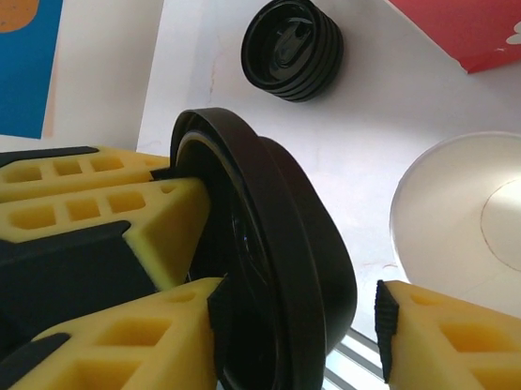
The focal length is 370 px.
How much jaw opening does the black lid at 293,45 require, in centimetres? Use a full sentence. The estimated width of the black lid at 293,45 is 10 cm.
Which one's further back, the cardboard napkin box at 82,0 or the black lid at 293,45? Use a full sentence. As for the cardboard napkin box at 82,0 and the black lid at 293,45, the farther away is the cardboard napkin box.
how far is the cardboard napkin box at 82,0 from the black lid at 293,45 in real life
Answer in centimetres. Use a full sentence. The actual distance between the black lid at 293,45 and the cardboard napkin box at 82,0 is close to 48 cm.
